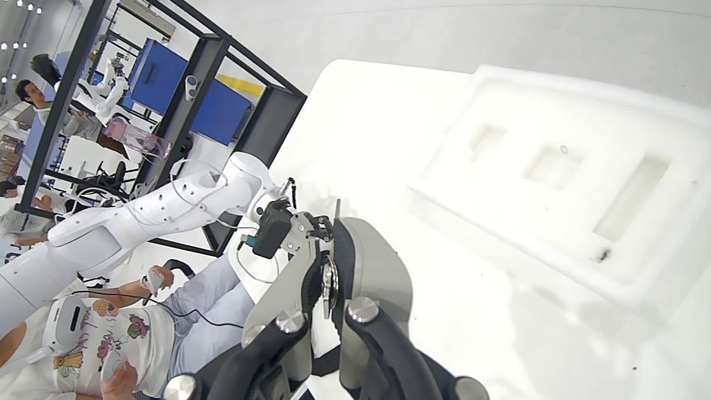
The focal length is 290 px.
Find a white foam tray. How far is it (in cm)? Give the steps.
Location: (597, 180)
Opposite edges: (527, 253), (619, 87)
Span in pixels = sqrt((619 - 527)^2 + (253 - 87)^2) = 190 px
Actual span ≈ 20.8 cm
Depth = focal length * actual span / span in pixels = 290 * 20.8 / 190 = 31.7 cm
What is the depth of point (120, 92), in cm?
231.2
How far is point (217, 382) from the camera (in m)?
0.069
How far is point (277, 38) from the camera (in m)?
2.086
